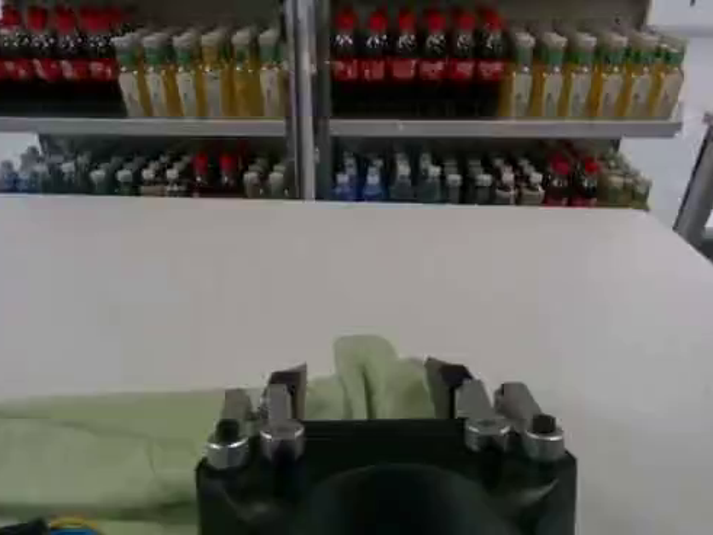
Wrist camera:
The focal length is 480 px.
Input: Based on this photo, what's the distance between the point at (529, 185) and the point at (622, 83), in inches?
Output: 12.6 inches
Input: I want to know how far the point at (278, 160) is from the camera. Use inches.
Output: 57.1 inches
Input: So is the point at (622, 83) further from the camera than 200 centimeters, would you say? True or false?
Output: false
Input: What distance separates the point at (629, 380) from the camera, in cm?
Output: 32.1 centimeters
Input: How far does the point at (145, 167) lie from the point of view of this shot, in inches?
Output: 56.0 inches
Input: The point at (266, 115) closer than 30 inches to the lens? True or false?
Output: false
